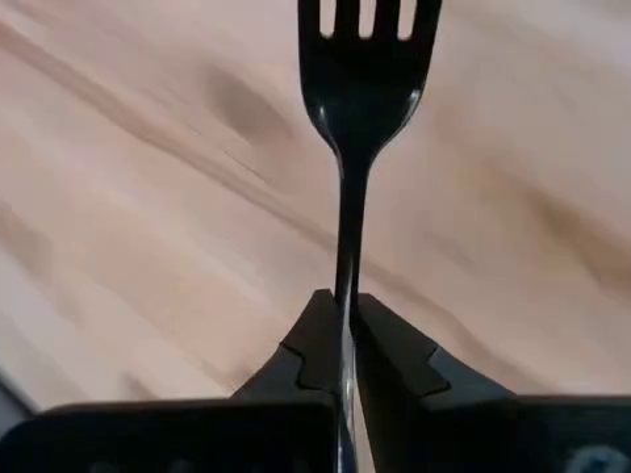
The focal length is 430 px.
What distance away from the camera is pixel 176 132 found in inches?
6.58

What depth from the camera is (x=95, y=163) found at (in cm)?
19.3

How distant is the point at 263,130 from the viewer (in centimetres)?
14.9

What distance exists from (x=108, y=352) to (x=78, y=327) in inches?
0.97

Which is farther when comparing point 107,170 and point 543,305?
point 107,170

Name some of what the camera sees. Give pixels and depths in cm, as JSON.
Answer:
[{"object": "dark fork", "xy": [362, 79], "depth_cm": 8.8}]

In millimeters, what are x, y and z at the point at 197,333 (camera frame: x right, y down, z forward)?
(-53, 44, 193)

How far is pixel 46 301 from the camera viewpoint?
0.24 m

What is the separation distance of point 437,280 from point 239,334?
89mm

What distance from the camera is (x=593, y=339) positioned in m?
0.12

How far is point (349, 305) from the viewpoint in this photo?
0.10 meters

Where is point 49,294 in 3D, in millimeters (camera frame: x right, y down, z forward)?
(-152, 33, 241)

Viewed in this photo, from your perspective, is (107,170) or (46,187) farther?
(46,187)

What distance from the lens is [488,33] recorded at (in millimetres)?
111

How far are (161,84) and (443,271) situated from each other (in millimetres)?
126

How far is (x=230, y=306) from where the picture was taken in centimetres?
17.9

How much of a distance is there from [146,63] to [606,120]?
15.5 centimetres

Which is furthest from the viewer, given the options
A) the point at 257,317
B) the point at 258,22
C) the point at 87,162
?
the point at 87,162
